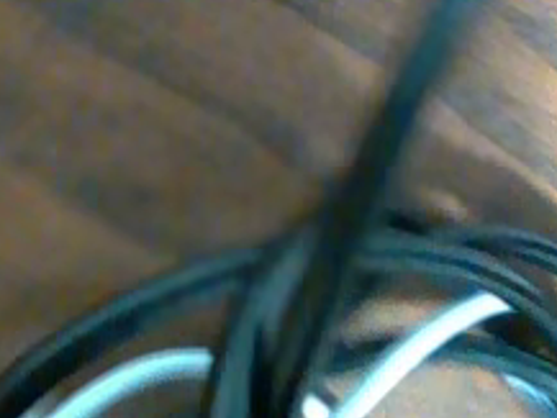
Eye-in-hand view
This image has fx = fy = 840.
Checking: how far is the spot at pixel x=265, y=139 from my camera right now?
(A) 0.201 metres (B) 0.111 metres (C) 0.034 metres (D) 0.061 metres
(B) 0.111 metres
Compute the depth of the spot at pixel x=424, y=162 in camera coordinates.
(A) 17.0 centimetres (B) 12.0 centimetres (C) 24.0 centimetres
(B) 12.0 centimetres
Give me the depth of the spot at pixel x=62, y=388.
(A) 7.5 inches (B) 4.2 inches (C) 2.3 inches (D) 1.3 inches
(B) 4.2 inches
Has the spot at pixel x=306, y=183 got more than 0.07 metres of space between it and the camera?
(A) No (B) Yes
(B) Yes
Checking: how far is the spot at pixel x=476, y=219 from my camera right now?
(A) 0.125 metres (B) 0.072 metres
(A) 0.125 metres
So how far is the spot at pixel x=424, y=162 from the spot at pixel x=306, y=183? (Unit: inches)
0.7 inches
